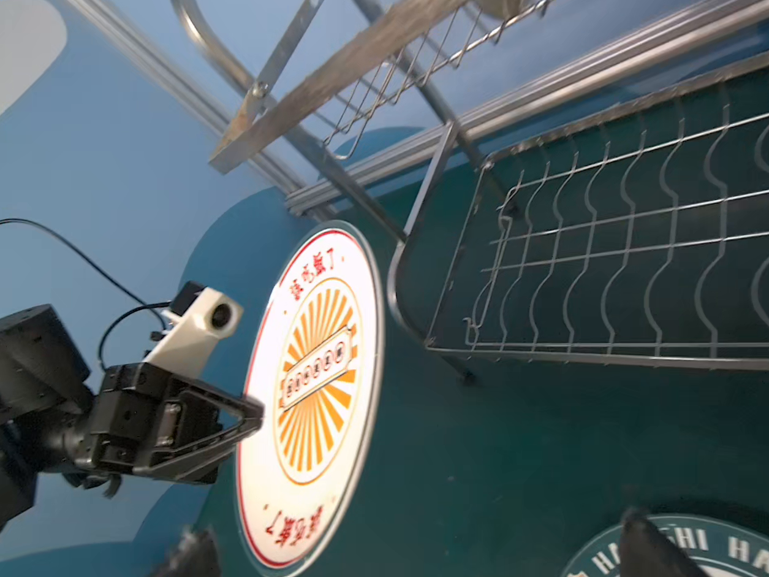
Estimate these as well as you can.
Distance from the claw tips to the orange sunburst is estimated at 155 millimeters.
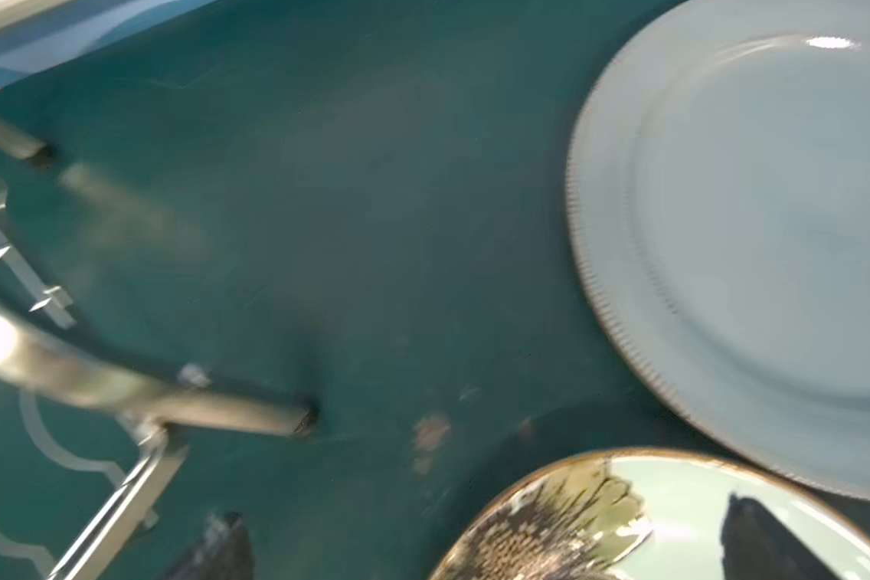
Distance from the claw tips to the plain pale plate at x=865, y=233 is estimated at 225 millimeters.
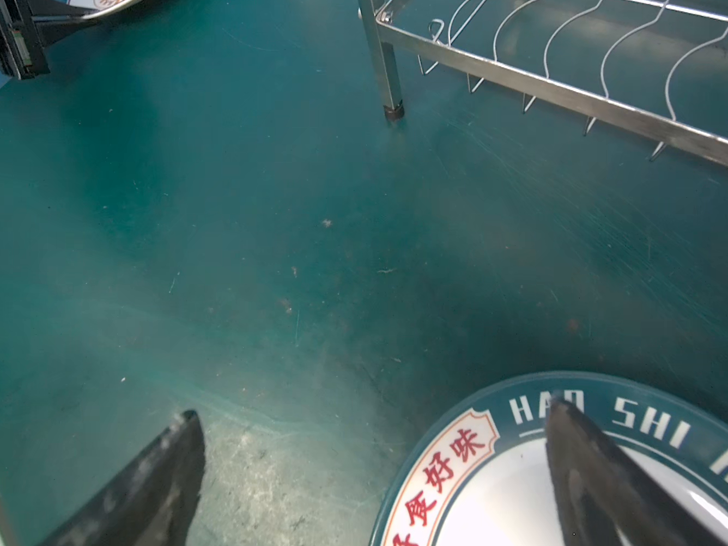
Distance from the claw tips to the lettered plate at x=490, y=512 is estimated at 134 millimeters.
